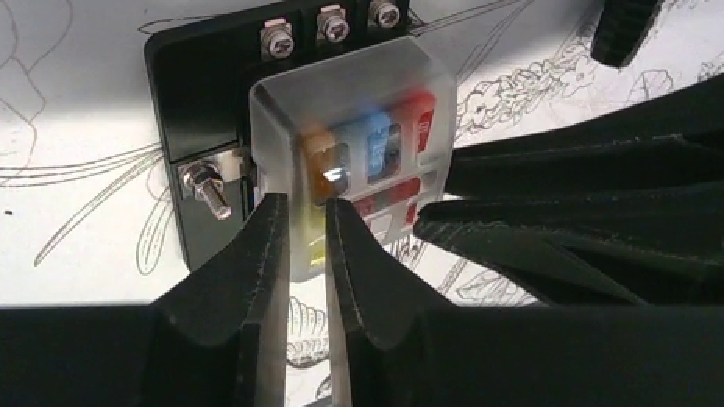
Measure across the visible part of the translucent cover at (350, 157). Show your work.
Real size ≈ 5.5 cm
Opposite edges: (258, 188), (453, 123)
Apparent size = sqrt((453 - 258)^2 + (188 - 123)^2) = 206 px
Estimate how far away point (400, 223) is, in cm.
18.0
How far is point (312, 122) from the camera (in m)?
0.143
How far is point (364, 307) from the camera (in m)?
0.079
